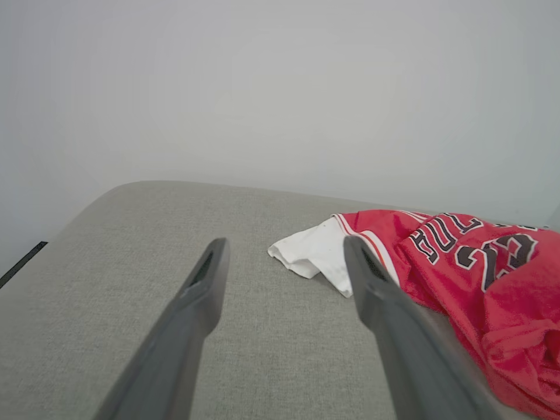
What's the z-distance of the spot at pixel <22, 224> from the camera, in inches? approximately 27.3 inches
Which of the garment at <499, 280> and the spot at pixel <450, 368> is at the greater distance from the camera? the garment at <499, 280>
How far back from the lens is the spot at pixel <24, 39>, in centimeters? approximately 47.6 centimeters
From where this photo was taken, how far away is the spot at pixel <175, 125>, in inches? approximately 22.5 inches
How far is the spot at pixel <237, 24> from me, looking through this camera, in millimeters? approximately 473 millimeters
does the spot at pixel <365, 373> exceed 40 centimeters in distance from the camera no
